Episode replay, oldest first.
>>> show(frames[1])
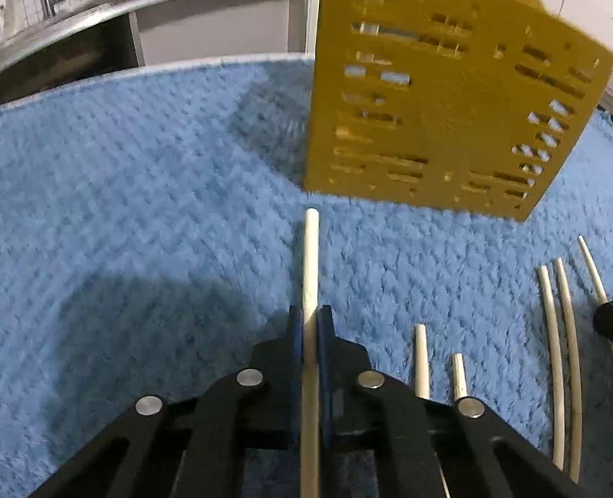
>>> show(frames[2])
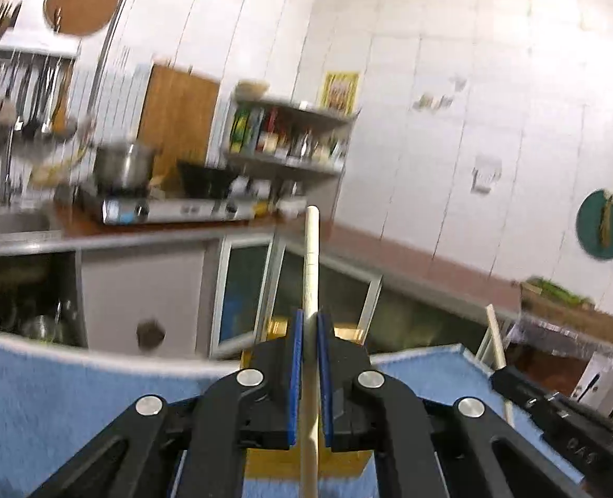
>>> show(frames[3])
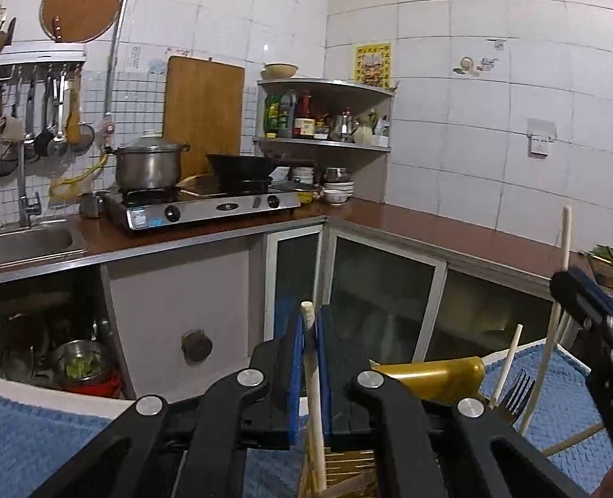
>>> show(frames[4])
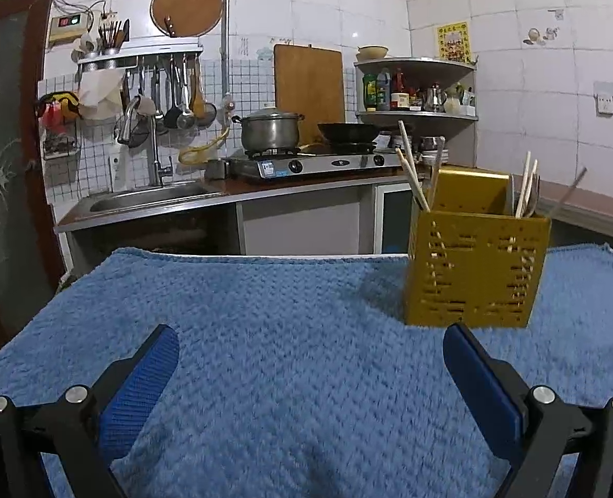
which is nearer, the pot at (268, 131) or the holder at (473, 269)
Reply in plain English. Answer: Weighing the pot at (268, 131) against the holder at (473, 269) for camera distance, the nearer is the holder.
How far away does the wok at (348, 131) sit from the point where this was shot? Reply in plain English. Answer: The wok at (348, 131) sits 138 centimeters from the camera.
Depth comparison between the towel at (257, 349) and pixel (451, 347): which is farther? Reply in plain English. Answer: Of the towel at (257, 349) and pixel (451, 347), the one farther from the camera is the towel at (257, 349).
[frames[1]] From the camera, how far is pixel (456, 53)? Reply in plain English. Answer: The depth of pixel (456, 53) is 10 centimeters.
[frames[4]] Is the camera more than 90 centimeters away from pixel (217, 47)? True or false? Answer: True.
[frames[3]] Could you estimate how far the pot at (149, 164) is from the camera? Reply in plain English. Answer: The depth at the pot at (149, 164) is 93 centimeters.
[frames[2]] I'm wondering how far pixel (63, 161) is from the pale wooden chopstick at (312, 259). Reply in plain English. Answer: A string stretched from the pale wooden chopstick at (312, 259) to pixel (63, 161) would measure 144 centimeters.
